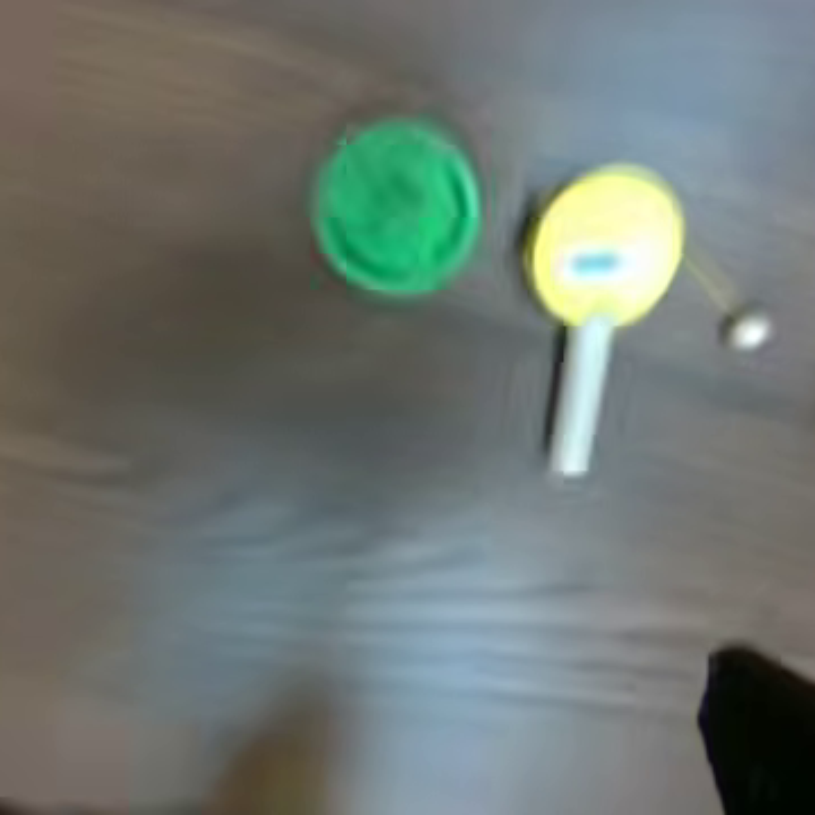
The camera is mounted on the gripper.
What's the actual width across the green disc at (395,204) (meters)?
Approx. 0.055 m.
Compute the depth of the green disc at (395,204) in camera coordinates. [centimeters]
Approx. 24.1 cm.
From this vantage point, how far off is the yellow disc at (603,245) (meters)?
Approx. 0.244 m.
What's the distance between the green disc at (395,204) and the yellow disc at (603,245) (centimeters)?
Approx. 7.1 cm.
